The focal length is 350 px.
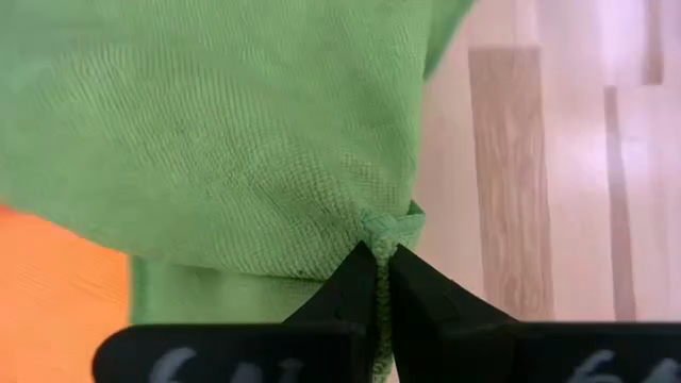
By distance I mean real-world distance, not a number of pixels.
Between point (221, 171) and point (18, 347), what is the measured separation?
0.13m

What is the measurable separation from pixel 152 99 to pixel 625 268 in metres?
0.29

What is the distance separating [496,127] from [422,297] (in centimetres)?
16.2

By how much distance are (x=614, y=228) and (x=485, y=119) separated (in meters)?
0.11

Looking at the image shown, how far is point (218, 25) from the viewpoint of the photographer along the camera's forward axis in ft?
0.52

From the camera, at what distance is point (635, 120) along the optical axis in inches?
8.52

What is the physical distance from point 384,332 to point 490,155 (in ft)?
0.48

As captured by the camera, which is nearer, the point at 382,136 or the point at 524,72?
the point at 382,136

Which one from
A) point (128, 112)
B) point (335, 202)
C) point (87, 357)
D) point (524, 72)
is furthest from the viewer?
point (524, 72)

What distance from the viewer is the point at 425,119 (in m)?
0.19

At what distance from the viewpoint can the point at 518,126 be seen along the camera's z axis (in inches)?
7.95

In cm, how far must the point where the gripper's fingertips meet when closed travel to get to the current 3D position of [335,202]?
2.4

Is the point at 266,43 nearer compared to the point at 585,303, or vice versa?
the point at 266,43

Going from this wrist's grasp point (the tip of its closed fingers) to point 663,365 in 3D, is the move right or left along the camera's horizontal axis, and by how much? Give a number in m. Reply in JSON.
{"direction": "right", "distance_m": 0.023}

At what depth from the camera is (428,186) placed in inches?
7.60

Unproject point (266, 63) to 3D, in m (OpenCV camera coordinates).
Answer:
(-0.035, -0.060, 0.157)

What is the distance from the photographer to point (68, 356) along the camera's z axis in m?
0.16

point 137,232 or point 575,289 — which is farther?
point 575,289

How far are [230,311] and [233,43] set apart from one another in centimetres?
11.7

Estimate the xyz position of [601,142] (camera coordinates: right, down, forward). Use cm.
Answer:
(16.1, -3.3, 21.3)

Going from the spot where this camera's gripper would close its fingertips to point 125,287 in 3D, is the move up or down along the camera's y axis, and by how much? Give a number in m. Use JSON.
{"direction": "down", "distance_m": 0.026}

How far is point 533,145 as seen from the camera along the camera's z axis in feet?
0.67

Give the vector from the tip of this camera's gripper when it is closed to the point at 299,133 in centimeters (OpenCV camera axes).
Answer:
(-2.8, -4.4, 3.0)

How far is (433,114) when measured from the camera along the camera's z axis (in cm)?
19.2

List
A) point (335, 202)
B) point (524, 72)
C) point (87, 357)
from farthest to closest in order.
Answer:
point (524, 72), point (87, 357), point (335, 202)

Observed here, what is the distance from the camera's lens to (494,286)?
20.3 cm

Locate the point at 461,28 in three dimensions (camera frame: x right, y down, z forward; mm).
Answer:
(66, -94, 193)
